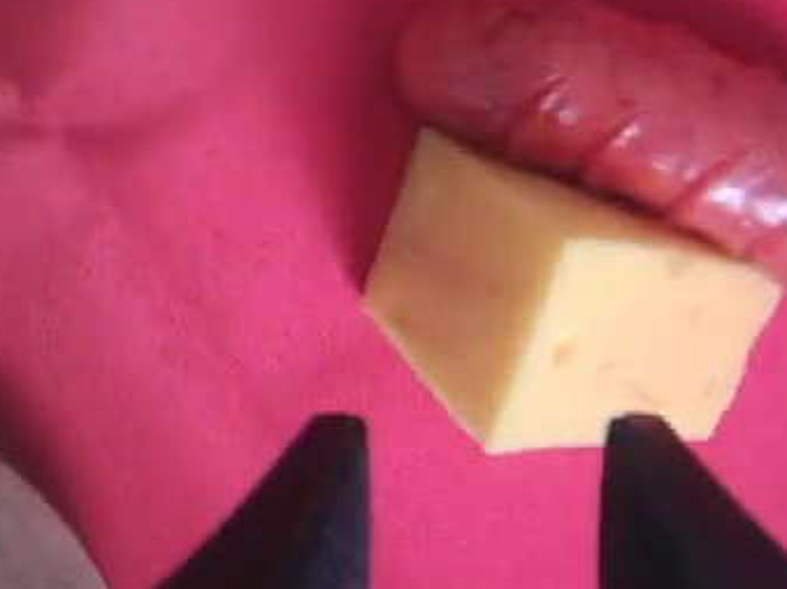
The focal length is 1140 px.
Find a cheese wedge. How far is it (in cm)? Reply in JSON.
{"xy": [549, 307], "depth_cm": 15.6}
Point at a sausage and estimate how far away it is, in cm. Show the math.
Location: (590, 96)
Edge pixels: (650, 211), (723, 53)
Size in the image = √((723 − 650)² + (211 − 53)²) = 174 px
Actual size ≈ 2.7 cm
Depth = focal length × actual size / size in the image = 1140 × 2.7 / 174 = 17.7 cm
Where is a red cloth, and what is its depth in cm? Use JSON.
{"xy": [75, 121], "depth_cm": 17.9}
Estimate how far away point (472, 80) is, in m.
0.169
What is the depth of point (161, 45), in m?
0.178
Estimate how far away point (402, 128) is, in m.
0.186
